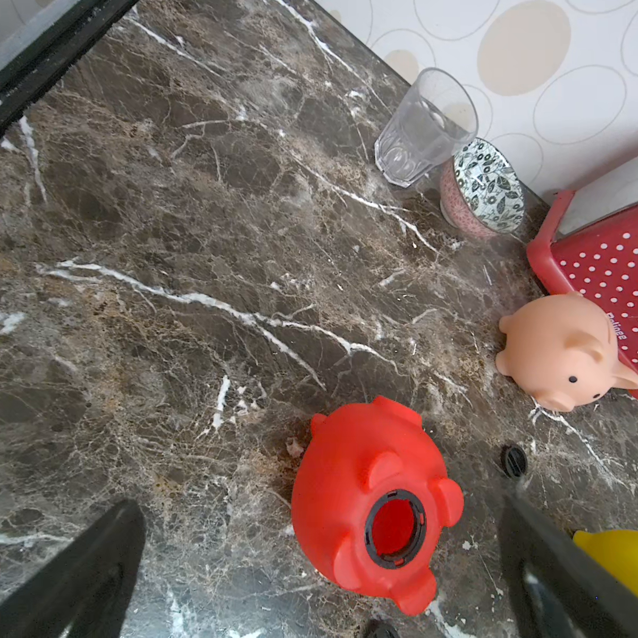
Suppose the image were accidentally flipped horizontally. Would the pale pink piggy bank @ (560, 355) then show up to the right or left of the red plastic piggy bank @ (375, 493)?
left

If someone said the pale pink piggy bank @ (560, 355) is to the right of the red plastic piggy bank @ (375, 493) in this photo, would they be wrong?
no

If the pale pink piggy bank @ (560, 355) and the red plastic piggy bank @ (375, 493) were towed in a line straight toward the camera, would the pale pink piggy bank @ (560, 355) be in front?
no

